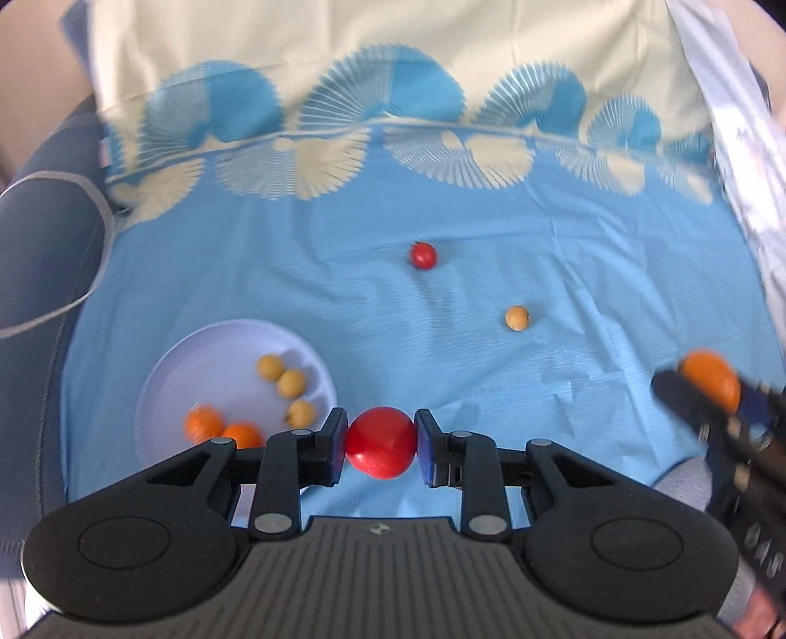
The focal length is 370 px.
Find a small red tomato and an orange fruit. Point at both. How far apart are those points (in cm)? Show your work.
Small red tomato: pixel (383, 435), depth ≈ 12.8 cm
Orange fruit: pixel (203, 420), depth ≈ 28.1 cm
Offset in the image plane ≈ 16.0 cm
Depth offset = 28.1 - 12.8 = 15.3 cm
Total distance = √(offset in the image plane² + depth offset²) = √(16.0² + 15.3²) = 22.1 cm
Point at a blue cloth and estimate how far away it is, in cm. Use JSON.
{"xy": [623, 282], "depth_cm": 42.2}
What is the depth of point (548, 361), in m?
0.353
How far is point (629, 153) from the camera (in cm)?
61.3
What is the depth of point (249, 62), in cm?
42.3
